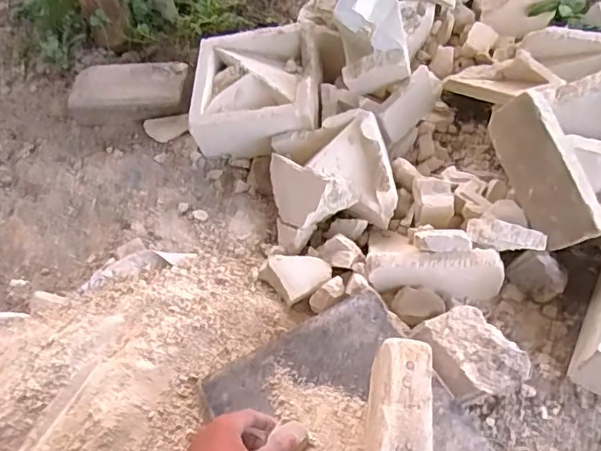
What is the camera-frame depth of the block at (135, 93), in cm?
101.5
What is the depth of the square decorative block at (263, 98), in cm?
92.8
